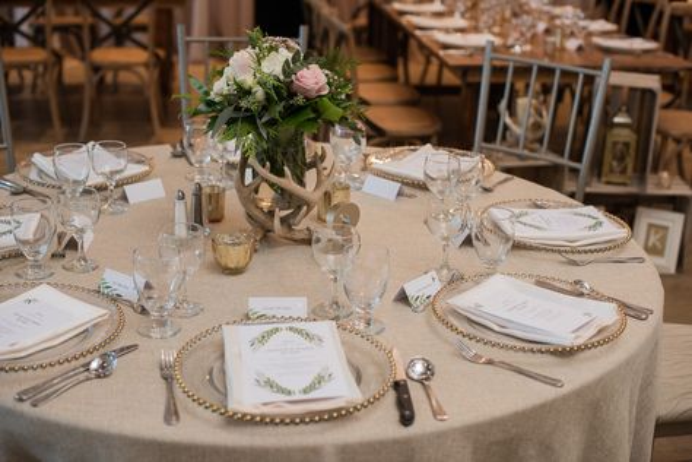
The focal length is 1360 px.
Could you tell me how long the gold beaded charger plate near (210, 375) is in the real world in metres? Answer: 0.33 metres
